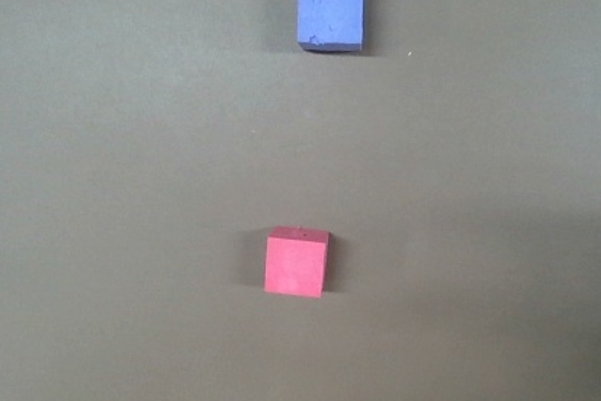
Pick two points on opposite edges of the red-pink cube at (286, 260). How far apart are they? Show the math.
Physical size: about 6.6 cm
Edge pixels: (264, 258), (327, 265)
Size in pixels = sqrt((327 - 264)^2 + (265 - 258)^2) = 63 px
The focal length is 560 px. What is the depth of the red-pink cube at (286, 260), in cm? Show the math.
Depth = focal length * physical size / size in pixels = 560 * 6.6 / 63 = 58.7 cm
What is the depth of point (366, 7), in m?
0.57
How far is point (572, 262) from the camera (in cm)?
62.4
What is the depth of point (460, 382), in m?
0.66
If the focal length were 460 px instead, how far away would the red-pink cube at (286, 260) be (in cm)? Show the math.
Depth = focal length * physical size / size in pixels = 460 * 6.6 / 63 = 48.2 cm
